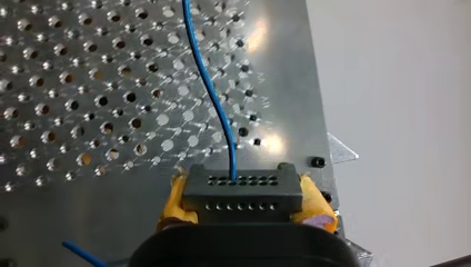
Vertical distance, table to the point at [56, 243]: 4.3 centimetres
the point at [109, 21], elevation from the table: 3.9 centimetres
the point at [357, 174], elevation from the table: 0.0 centimetres
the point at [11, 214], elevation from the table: 4.3 centimetres
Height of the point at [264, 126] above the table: 3.9 centimetres
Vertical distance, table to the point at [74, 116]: 4.1 centimetres
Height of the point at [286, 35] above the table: 3.8 centimetres
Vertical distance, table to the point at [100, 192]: 4.2 centimetres
